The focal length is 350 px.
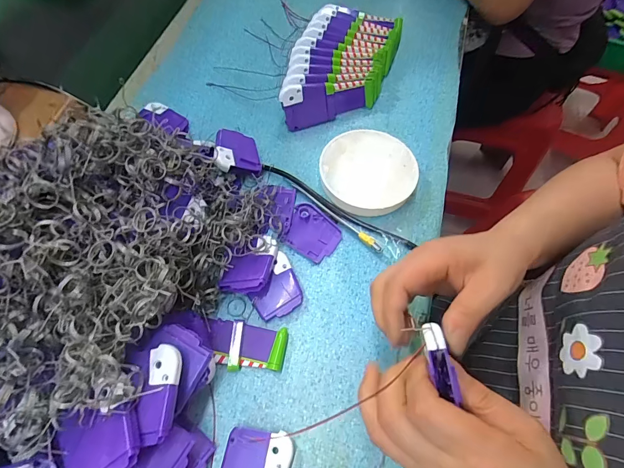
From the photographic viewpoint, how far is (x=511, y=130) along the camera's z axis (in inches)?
32.12

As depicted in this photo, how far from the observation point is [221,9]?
0.558 metres

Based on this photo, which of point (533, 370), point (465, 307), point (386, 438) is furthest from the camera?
point (533, 370)

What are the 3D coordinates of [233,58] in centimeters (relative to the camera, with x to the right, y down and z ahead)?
(-11.3, -25.0, 49.9)

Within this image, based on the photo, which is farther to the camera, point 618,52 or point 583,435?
point 618,52

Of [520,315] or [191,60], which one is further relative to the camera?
[191,60]

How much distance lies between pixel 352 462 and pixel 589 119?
159.8cm

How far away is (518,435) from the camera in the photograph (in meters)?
0.199

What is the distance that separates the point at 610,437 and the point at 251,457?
0.784ft

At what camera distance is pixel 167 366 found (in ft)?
0.827

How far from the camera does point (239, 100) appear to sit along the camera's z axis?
46.2 cm

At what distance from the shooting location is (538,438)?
0.199m

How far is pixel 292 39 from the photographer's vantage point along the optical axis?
19.86 inches

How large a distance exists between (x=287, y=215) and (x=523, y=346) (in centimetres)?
25.2

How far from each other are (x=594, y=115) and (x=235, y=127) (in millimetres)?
1490

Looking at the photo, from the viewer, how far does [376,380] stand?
8.95 inches

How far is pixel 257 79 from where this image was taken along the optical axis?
0.471 metres

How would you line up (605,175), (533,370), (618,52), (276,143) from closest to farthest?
(533,370) → (605,175) → (276,143) → (618,52)

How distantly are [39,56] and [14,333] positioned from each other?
105.8cm

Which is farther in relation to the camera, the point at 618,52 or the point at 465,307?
the point at 618,52

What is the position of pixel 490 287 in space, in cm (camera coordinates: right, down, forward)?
(12.4, 3.7, 24.4)

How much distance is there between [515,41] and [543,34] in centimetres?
4.2

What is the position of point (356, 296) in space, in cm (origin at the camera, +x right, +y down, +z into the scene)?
(4.4, 6.2, 35.0)
